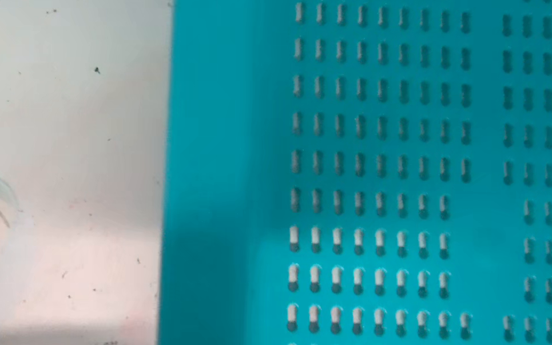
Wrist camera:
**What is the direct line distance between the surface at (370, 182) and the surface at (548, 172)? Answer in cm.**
8.0 centimetres

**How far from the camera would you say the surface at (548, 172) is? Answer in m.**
0.201 metres

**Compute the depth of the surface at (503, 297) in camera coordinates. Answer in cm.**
18.8 centimetres

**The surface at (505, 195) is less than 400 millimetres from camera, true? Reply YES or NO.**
YES

